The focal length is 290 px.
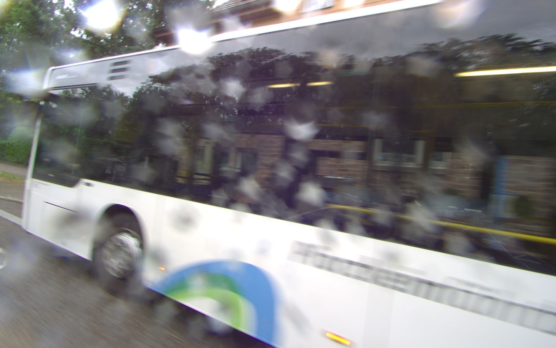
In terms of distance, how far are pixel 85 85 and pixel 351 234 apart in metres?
4.10

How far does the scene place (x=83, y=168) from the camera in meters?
3.65

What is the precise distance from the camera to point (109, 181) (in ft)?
11.3

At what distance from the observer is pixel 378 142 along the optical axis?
166 inches

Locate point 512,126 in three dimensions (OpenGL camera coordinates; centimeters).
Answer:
(260, 60, -319)

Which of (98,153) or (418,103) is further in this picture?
(98,153)

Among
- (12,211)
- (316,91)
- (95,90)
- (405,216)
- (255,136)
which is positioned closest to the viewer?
(405,216)

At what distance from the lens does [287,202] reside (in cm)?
218

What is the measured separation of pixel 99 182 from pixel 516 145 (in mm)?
5048

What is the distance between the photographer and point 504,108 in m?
2.24

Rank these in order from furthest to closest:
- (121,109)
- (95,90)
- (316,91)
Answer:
(121,109) → (95,90) → (316,91)

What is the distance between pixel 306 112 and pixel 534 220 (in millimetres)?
3035

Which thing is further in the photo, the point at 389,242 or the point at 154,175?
the point at 389,242

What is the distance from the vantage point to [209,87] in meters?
2.85

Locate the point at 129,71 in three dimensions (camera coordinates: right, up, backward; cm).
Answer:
(-183, 129, -349)

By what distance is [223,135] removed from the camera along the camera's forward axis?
563 centimetres

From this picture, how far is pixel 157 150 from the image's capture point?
353cm

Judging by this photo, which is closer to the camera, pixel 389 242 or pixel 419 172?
pixel 419 172

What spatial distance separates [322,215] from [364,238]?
2242 mm

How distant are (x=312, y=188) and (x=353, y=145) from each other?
0.58 meters

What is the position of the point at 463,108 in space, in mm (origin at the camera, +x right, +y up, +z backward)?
(1531, 589, -2375)

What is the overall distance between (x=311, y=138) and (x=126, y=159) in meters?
2.66

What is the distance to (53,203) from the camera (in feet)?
12.8
